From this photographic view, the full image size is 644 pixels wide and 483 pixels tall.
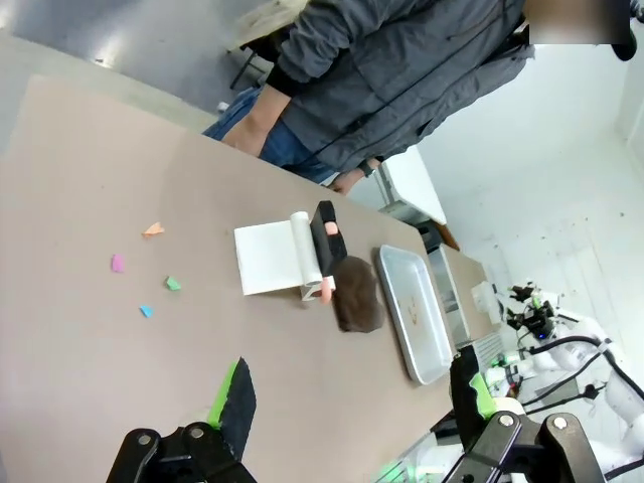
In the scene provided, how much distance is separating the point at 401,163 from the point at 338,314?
991 mm

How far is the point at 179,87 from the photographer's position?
178.7 centimetres

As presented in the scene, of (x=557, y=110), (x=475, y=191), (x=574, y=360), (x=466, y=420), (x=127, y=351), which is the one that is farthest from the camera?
(x=475, y=191)

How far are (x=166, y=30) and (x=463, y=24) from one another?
77.44 inches

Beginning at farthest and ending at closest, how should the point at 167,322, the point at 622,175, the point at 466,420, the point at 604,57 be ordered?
the point at 622,175, the point at 604,57, the point at 167,322, the point at 466,420

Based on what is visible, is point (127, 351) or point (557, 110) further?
point (557, 110)

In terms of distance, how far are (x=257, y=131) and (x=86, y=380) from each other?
1.954 ft

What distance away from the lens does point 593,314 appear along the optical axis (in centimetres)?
274.1

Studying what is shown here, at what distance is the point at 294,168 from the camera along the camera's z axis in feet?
2.778

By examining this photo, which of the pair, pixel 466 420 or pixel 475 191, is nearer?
pixel 466 420

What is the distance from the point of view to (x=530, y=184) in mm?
3220

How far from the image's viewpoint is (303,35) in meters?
0.607

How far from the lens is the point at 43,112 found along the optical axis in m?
0.324

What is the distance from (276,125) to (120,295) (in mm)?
538

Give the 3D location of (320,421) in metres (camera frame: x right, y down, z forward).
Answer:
(-0.002, 0.265, 0.514)

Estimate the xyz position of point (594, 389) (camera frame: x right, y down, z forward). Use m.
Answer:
(1.725, 0.907, 1.735)

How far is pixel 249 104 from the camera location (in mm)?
780

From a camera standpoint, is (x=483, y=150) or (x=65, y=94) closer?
(x=65, y=94)

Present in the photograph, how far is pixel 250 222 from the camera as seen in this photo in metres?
0.567

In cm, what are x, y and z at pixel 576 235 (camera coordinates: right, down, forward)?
(242.3, -10.4, 291.0)

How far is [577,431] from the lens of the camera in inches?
2.75

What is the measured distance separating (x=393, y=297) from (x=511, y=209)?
3.119m

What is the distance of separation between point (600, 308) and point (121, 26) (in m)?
4.276
